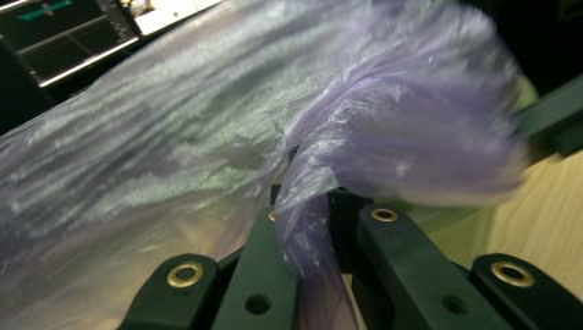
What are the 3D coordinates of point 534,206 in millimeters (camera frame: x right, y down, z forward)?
(265, 46, 324)

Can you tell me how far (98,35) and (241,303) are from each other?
6.344ft

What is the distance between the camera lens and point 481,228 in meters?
0.323

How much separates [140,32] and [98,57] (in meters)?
0.266

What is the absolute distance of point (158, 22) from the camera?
170.3 centimetres

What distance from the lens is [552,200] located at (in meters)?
0.323

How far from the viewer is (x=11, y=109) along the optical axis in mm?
1262

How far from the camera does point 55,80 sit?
1450 millimetres

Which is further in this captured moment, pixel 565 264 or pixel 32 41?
pixel 32 41

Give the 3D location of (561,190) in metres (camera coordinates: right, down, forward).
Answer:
(0.299, 0.028, 0.328)

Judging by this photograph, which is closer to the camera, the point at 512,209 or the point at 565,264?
the point at 565,264

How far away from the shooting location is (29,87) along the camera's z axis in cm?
122.6

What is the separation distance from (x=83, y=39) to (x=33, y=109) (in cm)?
47.1

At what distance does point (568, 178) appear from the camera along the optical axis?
0.337 meters

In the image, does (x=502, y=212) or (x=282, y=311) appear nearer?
(x=282, y=311)

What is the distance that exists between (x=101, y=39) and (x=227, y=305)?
1.932 m

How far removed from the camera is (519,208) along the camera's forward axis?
329mm
